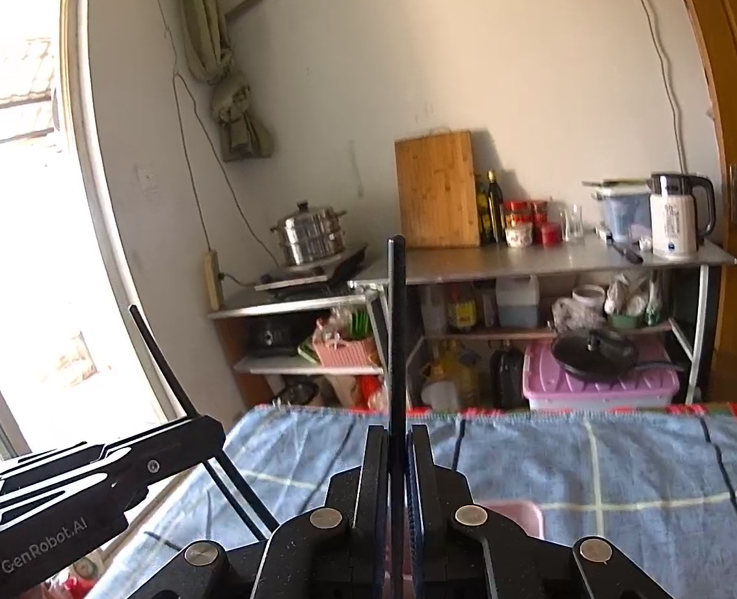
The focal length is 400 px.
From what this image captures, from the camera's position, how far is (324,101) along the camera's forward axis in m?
1.575

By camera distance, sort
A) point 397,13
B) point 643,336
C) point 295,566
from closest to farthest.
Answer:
point 295,566 → point 643,336 → point 397,13

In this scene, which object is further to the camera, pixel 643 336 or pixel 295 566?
pixel 643 336

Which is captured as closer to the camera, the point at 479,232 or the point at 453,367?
the point at 479,232

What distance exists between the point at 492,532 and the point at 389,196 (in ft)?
5.333

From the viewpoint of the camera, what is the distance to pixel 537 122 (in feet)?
4.248

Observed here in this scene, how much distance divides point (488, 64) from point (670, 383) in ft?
4.257

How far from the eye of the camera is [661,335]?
3.932ft

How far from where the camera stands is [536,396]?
45.96 inches

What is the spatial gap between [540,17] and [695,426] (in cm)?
147.4

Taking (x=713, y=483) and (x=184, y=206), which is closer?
(x=713, y=483)

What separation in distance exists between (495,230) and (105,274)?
1449mm

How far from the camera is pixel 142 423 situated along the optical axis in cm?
214.8

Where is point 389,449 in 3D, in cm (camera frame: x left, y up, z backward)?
(-0.6, -4.2, -10.7)

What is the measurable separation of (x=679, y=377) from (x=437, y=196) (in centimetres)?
109.5

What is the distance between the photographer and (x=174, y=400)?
4.691ft

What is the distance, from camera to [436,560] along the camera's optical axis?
0.216ft

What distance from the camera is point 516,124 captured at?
4.364ft

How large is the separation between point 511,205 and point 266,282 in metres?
0.944

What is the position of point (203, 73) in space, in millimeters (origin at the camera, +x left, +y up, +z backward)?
(724, 1000, -1443)

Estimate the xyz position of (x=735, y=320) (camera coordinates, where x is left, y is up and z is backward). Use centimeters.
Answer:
(-120.1, -3.0, -90.2)

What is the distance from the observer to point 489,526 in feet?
0.232

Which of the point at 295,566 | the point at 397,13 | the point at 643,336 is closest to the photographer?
the point at 295,566
